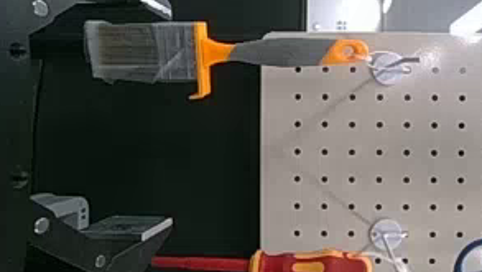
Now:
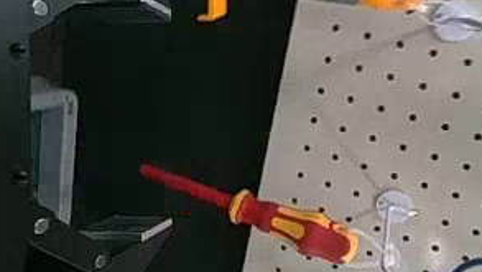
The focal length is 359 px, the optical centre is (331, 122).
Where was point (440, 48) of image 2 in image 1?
[383, 92]
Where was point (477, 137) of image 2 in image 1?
[434, 153]
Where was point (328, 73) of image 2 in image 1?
[300, 135]
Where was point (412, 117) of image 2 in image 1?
[378, 152]
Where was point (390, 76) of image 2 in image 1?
[352, 124]
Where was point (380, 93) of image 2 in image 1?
[347, 139]
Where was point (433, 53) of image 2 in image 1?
[380, 97]
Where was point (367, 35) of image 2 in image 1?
[325, 96]
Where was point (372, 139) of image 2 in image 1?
[351, 180]
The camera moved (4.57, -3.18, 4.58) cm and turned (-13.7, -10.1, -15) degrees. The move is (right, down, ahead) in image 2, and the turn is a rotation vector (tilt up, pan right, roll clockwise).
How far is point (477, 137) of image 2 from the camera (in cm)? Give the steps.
Same point in image 1: (434, 153)
Lens distortion: small
Without the rotation = (434, 153) rotated by (13.7, 10.1, 15) degrees = (505, 103)
Shift in y = 103 − 137 = -34 px
Pixels from centre = 103 − 122 = -19 px
Depth = (focal length × move down − pixels from centre × move ahead) ÷ shift = (359 × (-3.18) − (-19) × 4.58) ÷ (-34) = (-1141.62 − (-87.02)) ÷ (-34) = -1054.6 ÷ (-34) = 31.0 cm
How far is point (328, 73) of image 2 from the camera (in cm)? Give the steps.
Same point in image 1: (300, 135)
Lens distortion: small
Without the rotation = (300, 135) rotated by (13.7, 10.1, 15) degrees = (372, 49)
Shift in x = 372 − 328 = 44 px
Pixels from centre = 372 − 331 = 41 px
Depth = (focal length × move right − pixels from centre × move ahead) ÷ shift = (359 × 4.57 − 41 × 4.58) ÷ 44 = (1640.63 − 187.78) ÷ 44 = 1452.85 ÷ 44 = 33.0 cm
